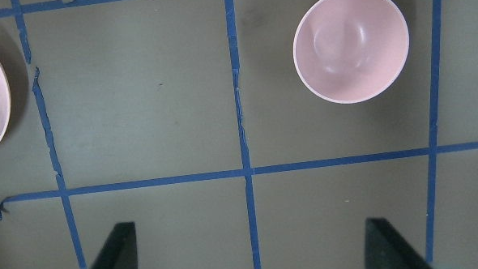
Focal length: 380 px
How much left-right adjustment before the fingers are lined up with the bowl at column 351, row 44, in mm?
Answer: Looks like 137 millimetres to the right.
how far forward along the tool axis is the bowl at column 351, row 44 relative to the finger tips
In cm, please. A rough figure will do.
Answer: 29 centimetres along the approach axis.
